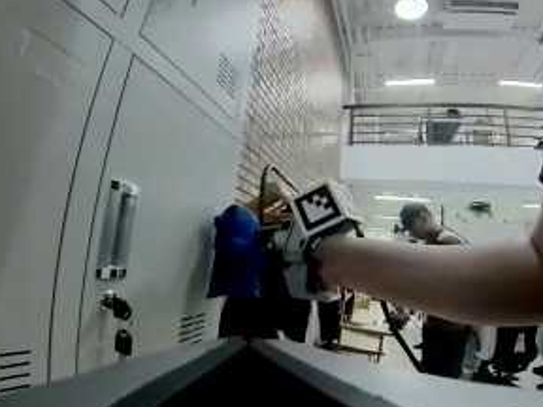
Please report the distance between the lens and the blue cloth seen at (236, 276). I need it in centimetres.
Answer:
42.7 centimetres.
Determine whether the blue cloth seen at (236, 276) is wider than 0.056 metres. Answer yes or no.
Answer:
Yes.
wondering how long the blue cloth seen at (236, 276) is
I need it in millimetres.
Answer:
142 millimetres.
